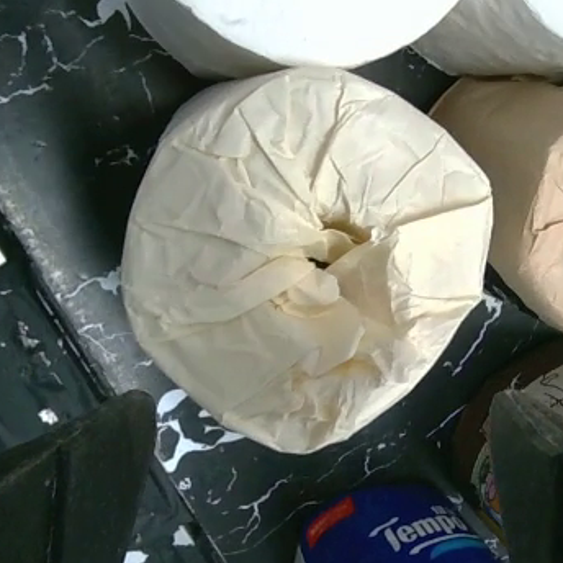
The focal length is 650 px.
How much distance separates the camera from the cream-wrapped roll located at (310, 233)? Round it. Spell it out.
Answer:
eighteen centimetres
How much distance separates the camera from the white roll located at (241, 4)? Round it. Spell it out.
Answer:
seventeen centimetres
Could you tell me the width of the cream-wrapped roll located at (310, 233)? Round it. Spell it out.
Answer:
ten centimetres
